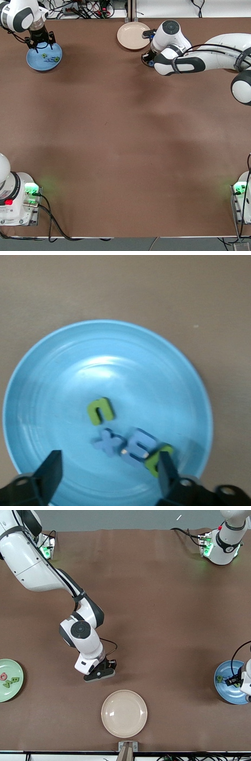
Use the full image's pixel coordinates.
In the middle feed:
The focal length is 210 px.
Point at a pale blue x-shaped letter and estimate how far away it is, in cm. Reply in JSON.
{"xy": [108, 442], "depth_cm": 21.3}
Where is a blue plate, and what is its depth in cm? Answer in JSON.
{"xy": [46, 374], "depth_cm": 20.8}
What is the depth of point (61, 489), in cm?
22.0
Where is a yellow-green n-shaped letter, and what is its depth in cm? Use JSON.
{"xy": [101, 409], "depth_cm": 21.4}
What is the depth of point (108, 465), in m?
0.221
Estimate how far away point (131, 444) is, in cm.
21.0
